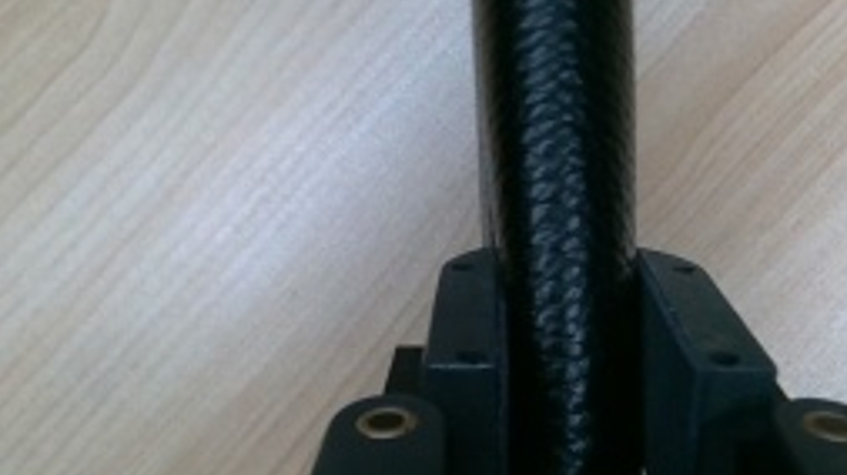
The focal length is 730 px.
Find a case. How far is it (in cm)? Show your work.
Position in the image: (550, 68)
Edges: (501, 270), (634, 264)
Size in the image = √((634 - 501)² + (270 - 264)²) = 133 px
True size ≈ 1.8 cm
Distance = focal length · true size / size in the image = 730 · 1.8 / 133 = 9.9 cm
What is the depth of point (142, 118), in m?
0.194
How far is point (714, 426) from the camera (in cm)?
7.7
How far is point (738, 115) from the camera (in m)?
0.177
